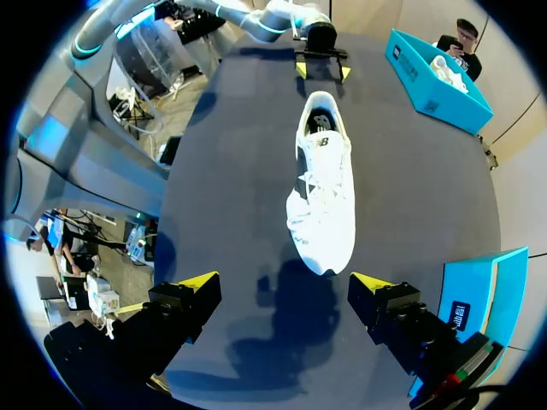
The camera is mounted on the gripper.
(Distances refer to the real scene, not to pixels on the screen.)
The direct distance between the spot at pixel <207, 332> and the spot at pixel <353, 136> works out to 51.7 cm.
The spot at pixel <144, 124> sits 157.1 cm from the camera.
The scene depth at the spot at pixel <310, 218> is 23.8 cm.
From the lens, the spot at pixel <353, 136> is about 34.7 cm away.
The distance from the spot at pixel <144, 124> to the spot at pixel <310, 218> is 251.3 cm.
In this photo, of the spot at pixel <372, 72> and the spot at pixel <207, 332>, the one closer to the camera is the spot at pixel <207, 332>.
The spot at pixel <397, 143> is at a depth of 33.4 cm.
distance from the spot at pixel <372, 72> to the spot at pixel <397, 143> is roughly 30.4 cm
